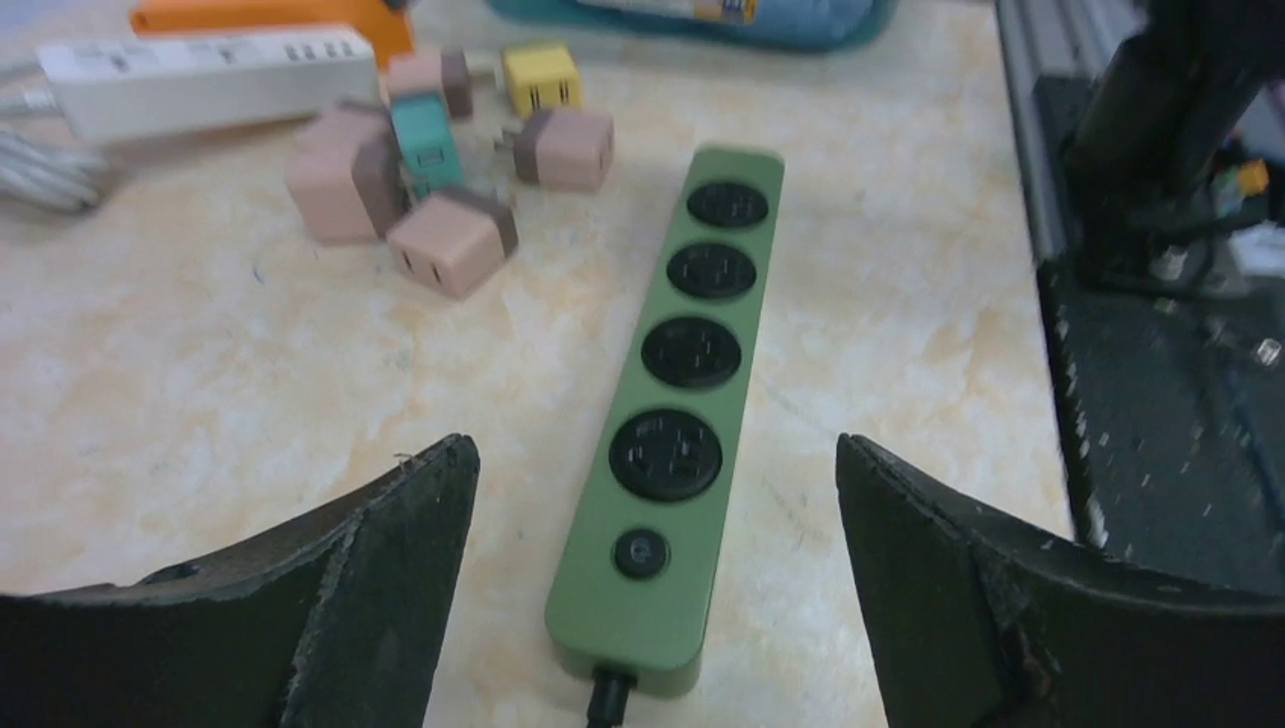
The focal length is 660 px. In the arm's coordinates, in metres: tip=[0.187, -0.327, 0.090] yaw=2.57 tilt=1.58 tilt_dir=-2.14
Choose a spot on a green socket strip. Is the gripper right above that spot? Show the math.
Green socket strip: pixel (626, 610)
Going straight down, the gripper lands at: (661, 552)
Offset right in the image ≈ -0.010 m
Offset up in the image ≈ -0.016 m
Image right, in the arm's axes = (cos(yaw), sin(yaw)) = (cos(2.57), sin(2.57)) = (-0.841, 0.541)
Image up, in the arm's axes = (-sin(yaw), cos(yaw)) = (-0.541, -0.841)
Move = offset right × image right + offset up × image up = -0.010 × (-0.841, 0.541) + (-0.016) × (-0.541, -0.841) = (0.017, 0.008) m
Target = tip + move = (0.187, -0.327) + (0.017, 0.008) = (0.204, -0.319) m
Length of the move = √(0.017² + 0.008²) = 0.019 m
Lined up (within 0.02 m)? 0.019 < 0.02, so yes
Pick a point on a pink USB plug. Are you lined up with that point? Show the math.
Pink USB plug: pixel (559, 147)
Going straight down, the gripper lands at: (661, 552)
Offset right in the image ≈ -0.052 m
Offset up in the image ≈ 0.219 m
Image right, in the arm's axes = (cos(yaw), sin(yaw)) = (cos(2.57), sin(2.57)) = (-0.841, 0.541)
Image up, in the arm's axes = (-sin(yaw), cos(yaw)) = (-0.541, -0.841)
Move = offset right × image right + offset up × image up = -0.052 × (-0.841, 0.541) + 0.219 × (-0.541, -0.841) = (-0.075, -0.212) m
Target = tip + move = (0.187, -0.327) + (-0.075, -0.212) = (0.112, -0.539) m
Length of the move = √((-0.075)² + (-0.212)²) = 0.225 m
Lined up (within 0.02 m)? 0.225 ≥ 0.02, so no
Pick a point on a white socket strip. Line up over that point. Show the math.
White socket strip: pixel (171, 84)
Going straight down, the gripper lands at: (661, 552)
Offset right in the image ≈ -0.254 m
Offset up in the image ≈ 0.247 m
Image right, in the arm's axes = (cos(yaw), sin(yaw)) = (cos(2.57), sin(2.57)) = (-0.841, 0.541)
Image up, in the arm's axes = (-sin(yaw), cos(yaw)) = (-0.541, -0.841)
Move = offset right × image right + offset up × image up = -0.254 × (-0.841, 0.541) + 0.247 × (-0.541, -0.841) = (0.080, -0.345) m
Target = tip + move = (0.187, -0.327) + (0.080, -0.345) = (0.267, -0.672) m
Length of the move = √(0.080² + (-0.345)²) = 0.354 m
Lined up before moving (within 0.02 m)? 0.354 ≥ 0.02, so no
